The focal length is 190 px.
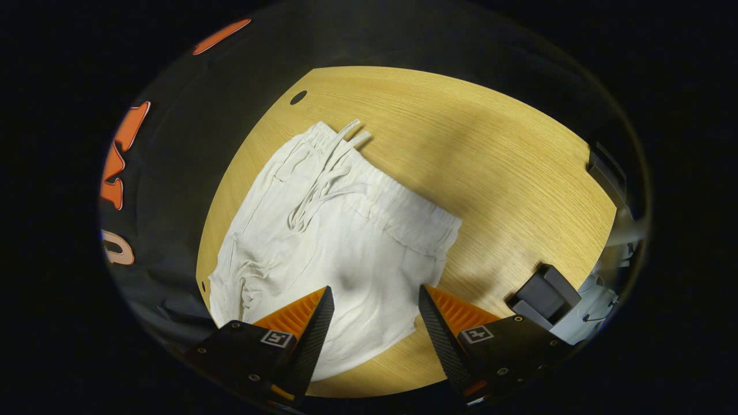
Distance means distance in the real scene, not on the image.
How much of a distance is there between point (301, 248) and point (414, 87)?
29.6cm

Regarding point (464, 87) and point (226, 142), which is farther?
point (226, 142)

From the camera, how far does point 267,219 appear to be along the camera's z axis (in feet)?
0.846

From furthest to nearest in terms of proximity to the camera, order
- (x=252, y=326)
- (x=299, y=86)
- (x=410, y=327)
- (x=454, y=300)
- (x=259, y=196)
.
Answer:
1. (x=299, y=86)
2. (x=259, y=196)
3. (x=410, y=327)
4. (x=454, y=300)
5. (x=252, y=326)

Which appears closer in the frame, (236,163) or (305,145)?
(305,145)

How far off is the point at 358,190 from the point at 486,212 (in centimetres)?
12.9

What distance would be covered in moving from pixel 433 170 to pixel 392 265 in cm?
11.2

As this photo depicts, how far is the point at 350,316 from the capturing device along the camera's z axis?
16.3 cm

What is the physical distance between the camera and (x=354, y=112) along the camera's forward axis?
0.782ft

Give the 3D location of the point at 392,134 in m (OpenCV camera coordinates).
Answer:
(0.027, -0.106, 0.202)

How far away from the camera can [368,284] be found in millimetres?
166

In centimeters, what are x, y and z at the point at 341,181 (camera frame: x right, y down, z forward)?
(-3.3, -4.0, 20.5)

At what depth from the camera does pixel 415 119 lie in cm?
19.4

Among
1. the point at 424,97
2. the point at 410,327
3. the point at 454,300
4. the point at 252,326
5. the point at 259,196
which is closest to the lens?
the point at 252,326

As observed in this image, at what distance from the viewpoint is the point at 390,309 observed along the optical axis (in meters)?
0.153

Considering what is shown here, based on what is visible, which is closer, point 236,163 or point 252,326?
point 252,326

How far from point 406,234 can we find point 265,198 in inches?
9.40

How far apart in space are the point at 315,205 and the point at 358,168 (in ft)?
0.234

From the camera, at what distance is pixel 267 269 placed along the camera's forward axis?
228 millimetres

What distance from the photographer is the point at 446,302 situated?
0.105m

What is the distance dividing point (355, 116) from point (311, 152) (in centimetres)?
8.9

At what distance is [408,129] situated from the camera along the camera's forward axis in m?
0.195

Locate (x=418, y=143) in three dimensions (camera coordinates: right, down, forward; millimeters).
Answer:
(53, -86, 186)
